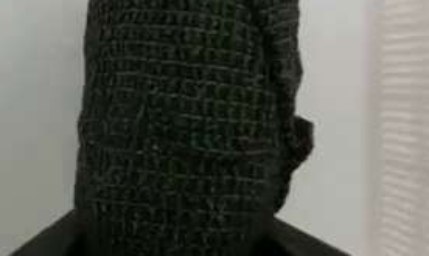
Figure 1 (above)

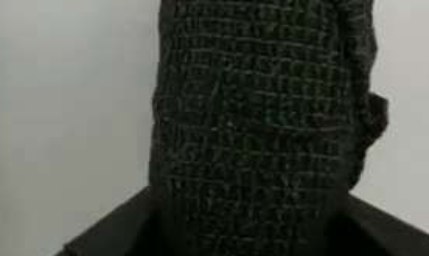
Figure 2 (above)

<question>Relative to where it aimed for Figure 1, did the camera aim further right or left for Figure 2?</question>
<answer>left</answer>
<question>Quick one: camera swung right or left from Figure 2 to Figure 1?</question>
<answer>right</answer>
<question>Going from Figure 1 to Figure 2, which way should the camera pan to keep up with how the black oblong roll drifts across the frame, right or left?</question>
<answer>right</answer>
